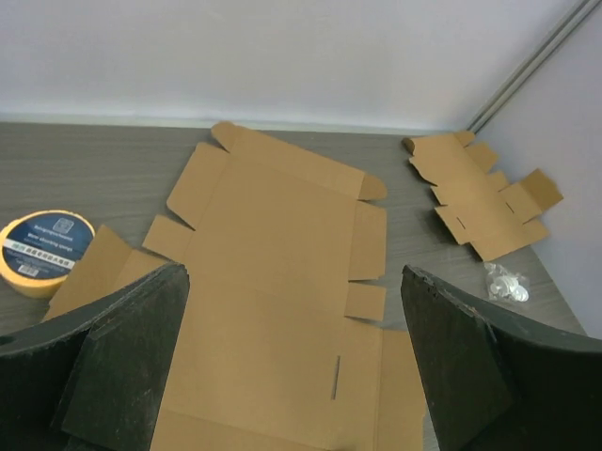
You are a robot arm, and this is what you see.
Is the blank's pixel column index in the image lower than the yellow tape roll's? Return JSON.
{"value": "no"}

Which side of the yellow tape roll do I put my fingers on to slide it closer to the gripper, right or left, in the camera view? Return JSON.
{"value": "left"}

